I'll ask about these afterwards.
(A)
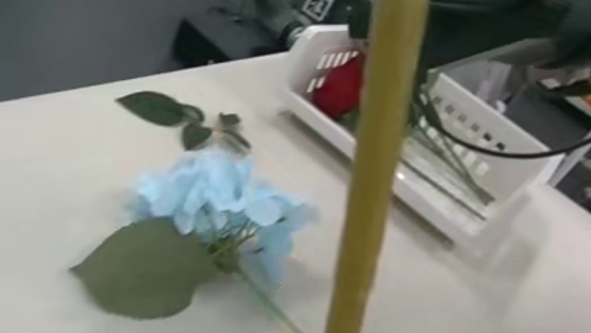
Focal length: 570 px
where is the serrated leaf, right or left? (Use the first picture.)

left

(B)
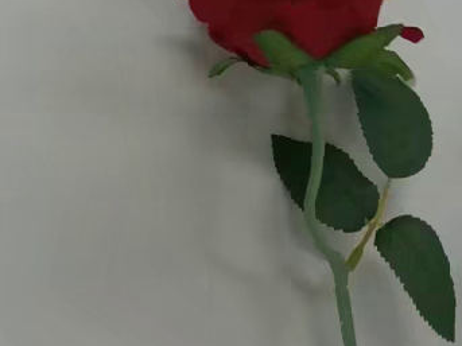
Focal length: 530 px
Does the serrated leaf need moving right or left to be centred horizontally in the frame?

left

